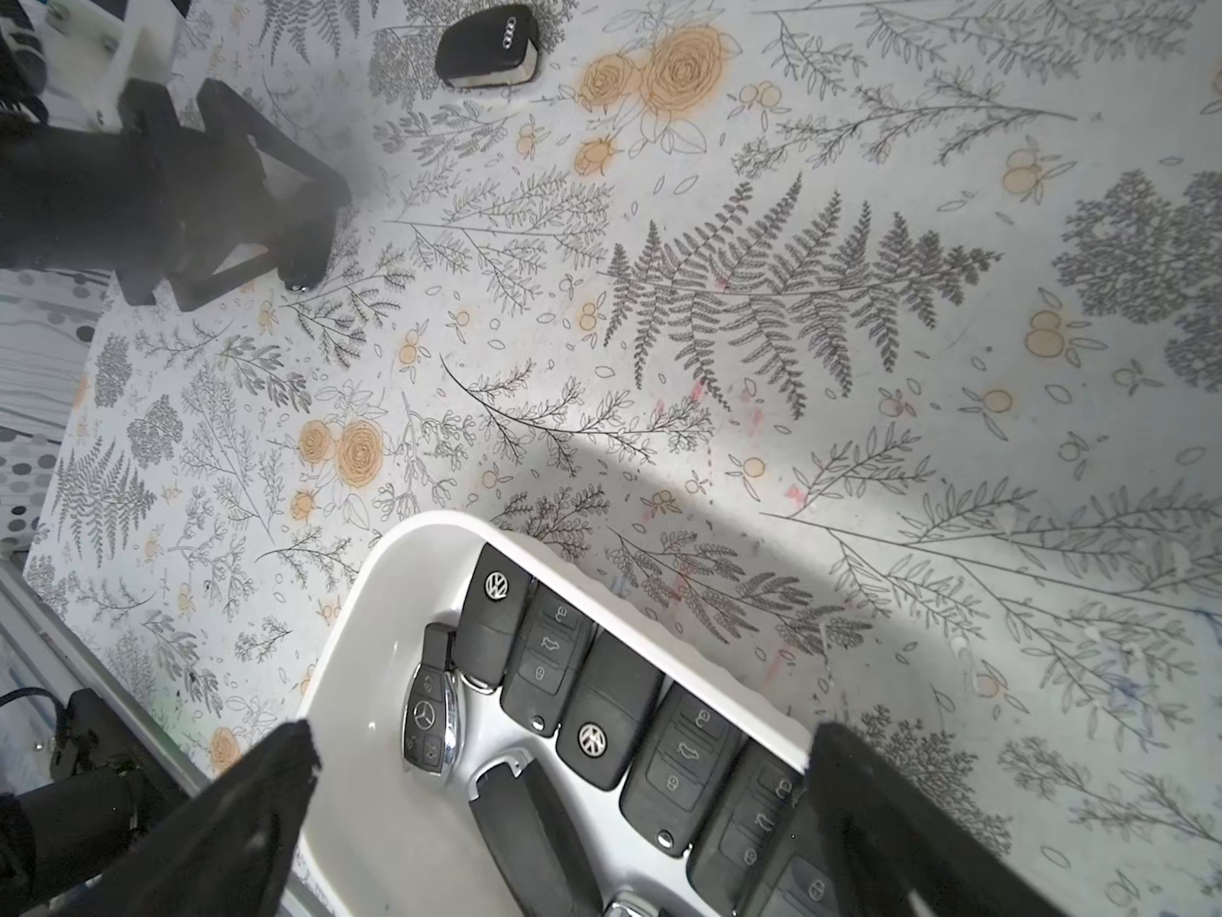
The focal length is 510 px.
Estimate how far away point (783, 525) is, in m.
0.218
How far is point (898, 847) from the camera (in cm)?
7.1
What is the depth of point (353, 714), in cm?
25.5
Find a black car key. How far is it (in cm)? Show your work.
Position in the image: (604, 720)
Endpoints: (571, 696), (644, 728)
Size in pixels = √((644 - 571)² + (728 - 696)²) = 80 px
Real size ≈ 3.3 cm
Depth = focal length × real size / size in pixels = 510 × 3.3 / 80 = 21.0 cm
